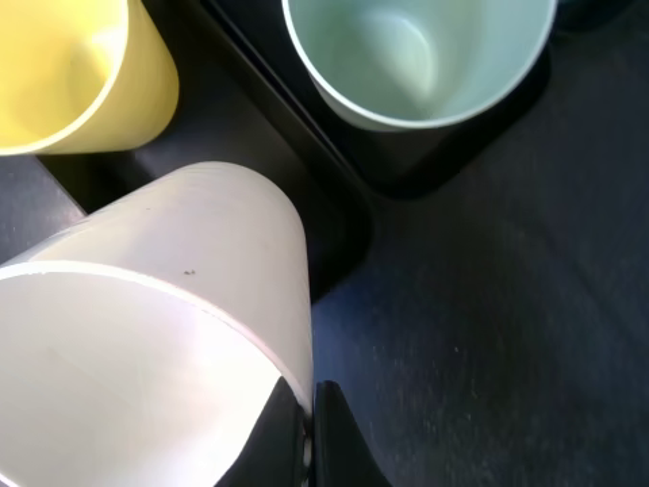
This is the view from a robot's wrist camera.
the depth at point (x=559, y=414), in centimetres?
Maybe 21.3 cm.
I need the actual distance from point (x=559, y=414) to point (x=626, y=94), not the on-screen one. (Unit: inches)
I'd say 5.9 in.
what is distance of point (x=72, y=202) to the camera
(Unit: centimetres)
I'd estimate 20.2 cm.
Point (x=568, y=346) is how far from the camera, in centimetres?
Maybe 20.9 cm.
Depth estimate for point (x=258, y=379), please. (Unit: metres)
It's about 0.124 m away.
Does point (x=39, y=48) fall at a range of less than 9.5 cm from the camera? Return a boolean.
False
